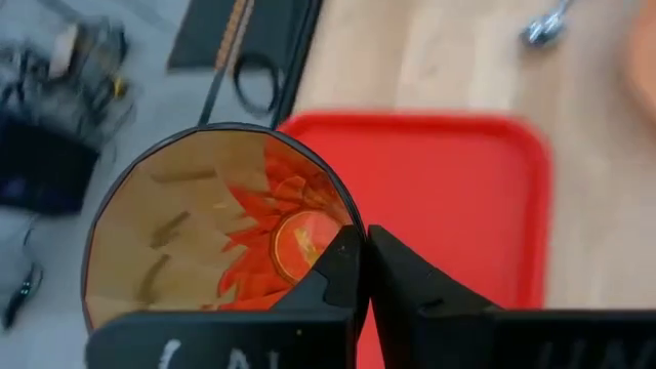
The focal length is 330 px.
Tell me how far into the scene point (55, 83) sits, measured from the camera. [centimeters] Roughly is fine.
approximately 247 cm

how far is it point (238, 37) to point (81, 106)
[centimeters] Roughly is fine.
approximately 132 cm

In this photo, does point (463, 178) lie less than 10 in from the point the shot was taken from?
no

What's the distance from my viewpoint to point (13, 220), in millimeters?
approximately 2365 mm

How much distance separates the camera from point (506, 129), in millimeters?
approximately 375 mm

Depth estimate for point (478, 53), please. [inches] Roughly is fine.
approximately 17 in

